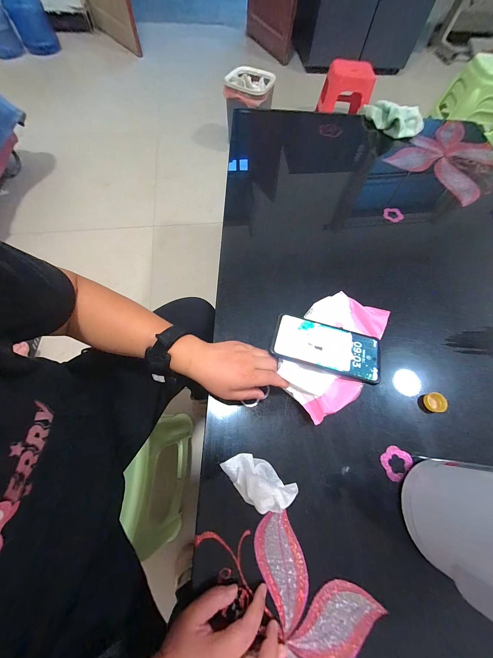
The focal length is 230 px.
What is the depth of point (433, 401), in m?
0.368
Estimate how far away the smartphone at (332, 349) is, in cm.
35.7
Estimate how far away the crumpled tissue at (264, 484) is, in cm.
31.4
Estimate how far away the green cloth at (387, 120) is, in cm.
71.0
